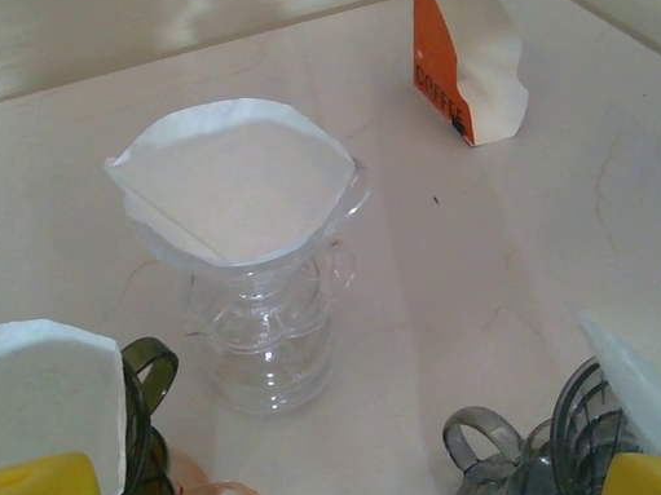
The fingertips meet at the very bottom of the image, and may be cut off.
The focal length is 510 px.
Give the straight-line distance between the dark green dripper at x=142, y=460 and the tool tip. Roughly is fine. Answer: 11 centimetres
